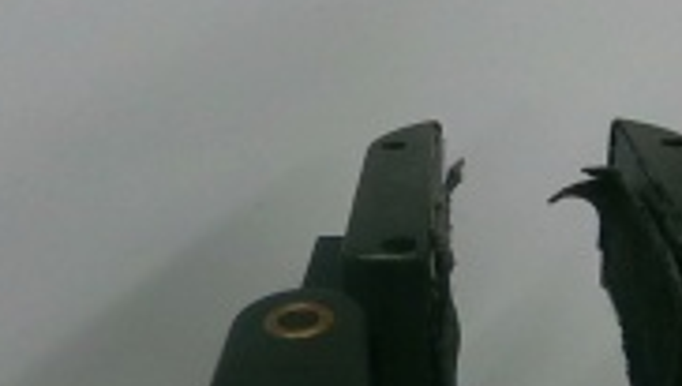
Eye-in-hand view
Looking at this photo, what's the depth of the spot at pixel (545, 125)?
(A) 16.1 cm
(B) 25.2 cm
(A)
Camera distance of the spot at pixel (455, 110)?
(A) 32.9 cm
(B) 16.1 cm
(B)
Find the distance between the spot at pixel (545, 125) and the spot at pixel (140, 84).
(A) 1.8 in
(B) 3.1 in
(B)
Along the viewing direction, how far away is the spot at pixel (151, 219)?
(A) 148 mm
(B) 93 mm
(A)
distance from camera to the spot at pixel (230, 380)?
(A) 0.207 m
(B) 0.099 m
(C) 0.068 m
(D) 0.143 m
(C)
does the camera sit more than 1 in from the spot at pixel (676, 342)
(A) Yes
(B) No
(A)
